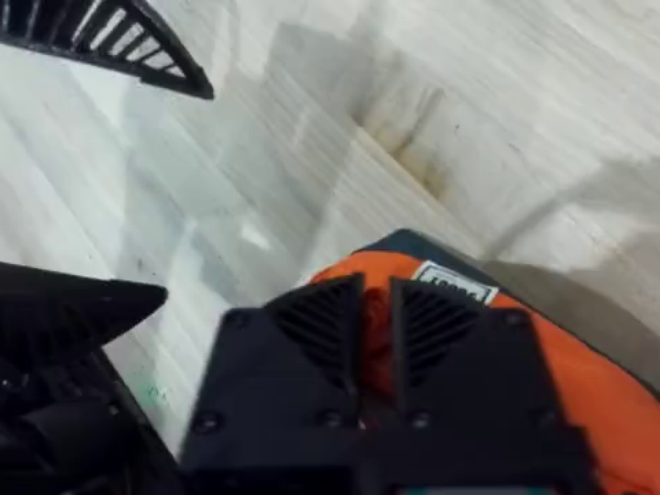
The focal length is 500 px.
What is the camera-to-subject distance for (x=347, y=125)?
0.298m

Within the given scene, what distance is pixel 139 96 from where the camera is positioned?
0.391m

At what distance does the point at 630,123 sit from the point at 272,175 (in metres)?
0.207

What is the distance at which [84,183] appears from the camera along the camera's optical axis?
1.419ft

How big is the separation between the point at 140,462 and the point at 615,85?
0.410 metres

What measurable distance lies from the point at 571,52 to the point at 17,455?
40.3 centimetres

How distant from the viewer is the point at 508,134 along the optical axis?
24.9cm

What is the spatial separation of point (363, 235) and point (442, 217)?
50 mm

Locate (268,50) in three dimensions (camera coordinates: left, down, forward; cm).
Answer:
(3.9, -12.7, 32.4)

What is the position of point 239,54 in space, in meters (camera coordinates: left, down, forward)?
(0.059, -0.128, 0.337)

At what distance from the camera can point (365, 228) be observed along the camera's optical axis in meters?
0.297

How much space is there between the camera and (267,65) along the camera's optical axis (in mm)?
326

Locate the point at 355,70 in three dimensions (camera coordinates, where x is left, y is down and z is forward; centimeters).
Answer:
(-1.5, -10.4, 29.2)

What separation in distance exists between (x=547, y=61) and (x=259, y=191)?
190 mm

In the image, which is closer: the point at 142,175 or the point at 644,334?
the point at 644,334

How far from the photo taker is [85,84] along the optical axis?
42.3cm

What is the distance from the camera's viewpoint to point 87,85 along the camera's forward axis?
423 mm

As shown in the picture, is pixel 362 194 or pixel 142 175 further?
pixel 142 175

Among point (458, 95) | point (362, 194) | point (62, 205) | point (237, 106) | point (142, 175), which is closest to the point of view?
point (458, 95)

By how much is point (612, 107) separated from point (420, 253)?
0.115 metres

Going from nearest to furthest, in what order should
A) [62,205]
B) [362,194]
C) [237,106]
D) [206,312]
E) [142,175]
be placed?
[362,194] → [237,106] → [206,312] → [142,175] → [62,205]

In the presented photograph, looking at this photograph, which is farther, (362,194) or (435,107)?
(362,194)

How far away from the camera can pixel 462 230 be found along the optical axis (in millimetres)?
265
